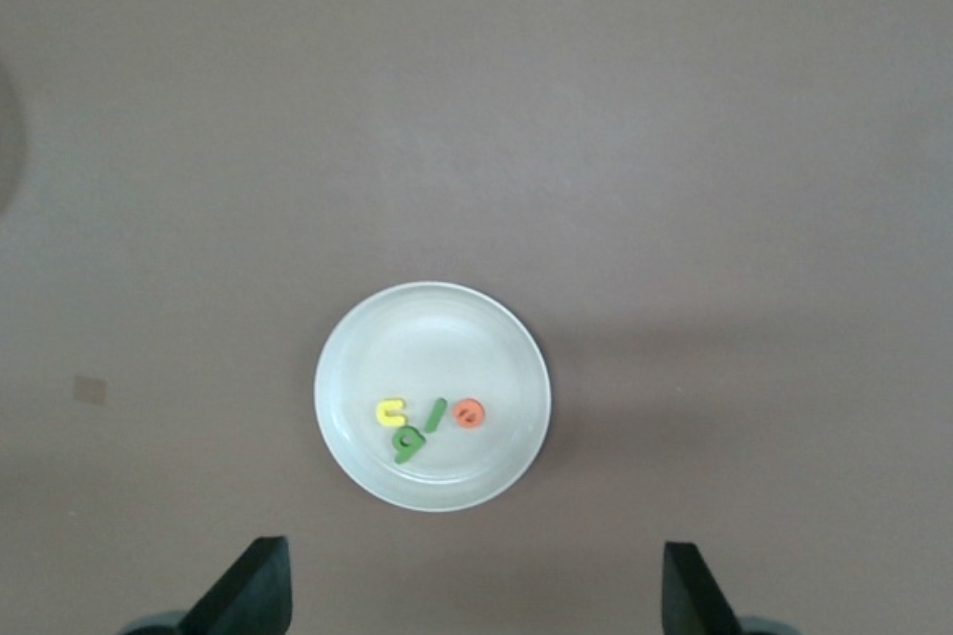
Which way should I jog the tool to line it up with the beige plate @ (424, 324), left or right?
Left, judging by the image.
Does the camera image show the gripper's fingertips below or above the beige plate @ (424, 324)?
The gripper's fingertips appear below the beige plate @ (424, 324) in the camera image.
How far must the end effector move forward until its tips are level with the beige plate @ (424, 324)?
Close to 38.6 centimeters.
